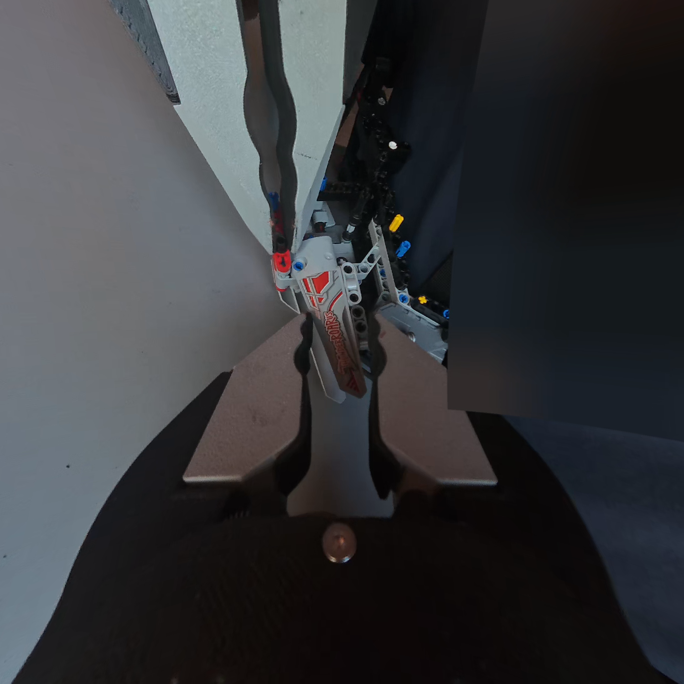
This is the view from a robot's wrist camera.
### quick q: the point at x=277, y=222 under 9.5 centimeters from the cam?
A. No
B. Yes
A

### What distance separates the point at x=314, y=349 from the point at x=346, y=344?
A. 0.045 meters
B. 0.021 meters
B

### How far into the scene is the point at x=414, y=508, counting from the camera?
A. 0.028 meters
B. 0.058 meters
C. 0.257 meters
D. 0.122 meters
B

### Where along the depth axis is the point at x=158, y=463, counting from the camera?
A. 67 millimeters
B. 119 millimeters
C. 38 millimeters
A

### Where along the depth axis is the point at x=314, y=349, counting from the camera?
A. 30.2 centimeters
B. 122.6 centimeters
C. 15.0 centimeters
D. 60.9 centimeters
C

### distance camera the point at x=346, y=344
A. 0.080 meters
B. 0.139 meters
B

